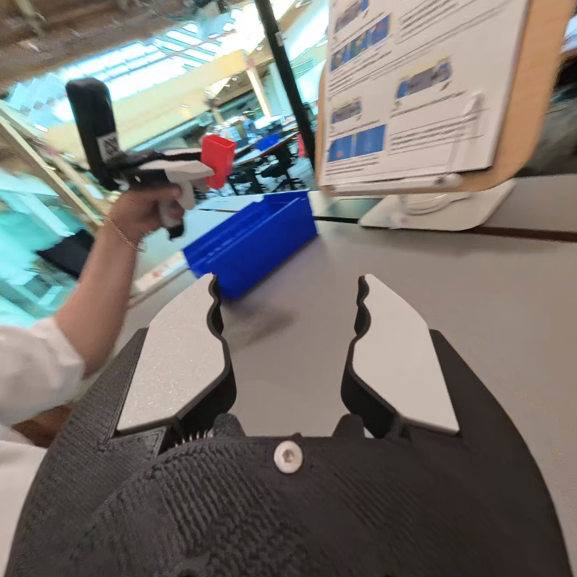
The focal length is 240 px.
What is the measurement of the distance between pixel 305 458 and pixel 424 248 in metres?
0.41

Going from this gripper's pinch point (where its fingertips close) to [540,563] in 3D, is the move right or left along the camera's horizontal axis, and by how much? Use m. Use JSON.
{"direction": "right", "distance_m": 0.042}

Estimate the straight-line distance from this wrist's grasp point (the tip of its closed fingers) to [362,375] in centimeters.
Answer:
8.3

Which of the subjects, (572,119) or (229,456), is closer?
(229,456)

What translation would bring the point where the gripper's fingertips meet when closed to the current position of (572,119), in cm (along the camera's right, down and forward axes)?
(236.3, -139.7, 186.7)

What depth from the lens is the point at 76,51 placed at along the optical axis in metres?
3.59

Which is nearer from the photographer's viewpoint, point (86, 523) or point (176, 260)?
point (86, 523)

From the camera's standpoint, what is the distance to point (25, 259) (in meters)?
4.50

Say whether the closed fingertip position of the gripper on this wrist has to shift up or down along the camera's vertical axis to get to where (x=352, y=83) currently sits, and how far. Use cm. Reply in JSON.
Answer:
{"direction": "up", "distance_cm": 32.9}

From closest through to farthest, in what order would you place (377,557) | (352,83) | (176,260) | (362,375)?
(377,557)
(362,375)
(352,83)
(176,260)

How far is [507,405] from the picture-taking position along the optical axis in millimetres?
193

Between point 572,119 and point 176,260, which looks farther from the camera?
point 572,119

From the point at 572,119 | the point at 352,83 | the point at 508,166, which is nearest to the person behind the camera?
the point at 508,166

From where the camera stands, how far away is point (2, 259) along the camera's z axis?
13.505ft

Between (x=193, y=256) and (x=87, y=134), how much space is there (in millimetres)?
346

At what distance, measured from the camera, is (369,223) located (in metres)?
0.51

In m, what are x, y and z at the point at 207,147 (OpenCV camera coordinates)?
(-0.097, -0.169, 0.290)

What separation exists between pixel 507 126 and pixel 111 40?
19.297ft

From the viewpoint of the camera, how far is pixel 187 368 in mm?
73

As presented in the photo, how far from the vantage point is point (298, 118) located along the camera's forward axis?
0.83 meters

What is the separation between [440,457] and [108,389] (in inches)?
3.34

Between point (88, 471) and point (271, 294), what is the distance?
418 mm

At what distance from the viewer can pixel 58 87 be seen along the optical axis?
14.278 feet

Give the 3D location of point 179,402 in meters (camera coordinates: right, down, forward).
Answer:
(-0.029, 0.030, 0.064)

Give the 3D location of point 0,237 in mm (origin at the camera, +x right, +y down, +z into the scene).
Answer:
(-5094, -901, 4281)

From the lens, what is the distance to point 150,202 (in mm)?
341

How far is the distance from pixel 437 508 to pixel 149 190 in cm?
38.4
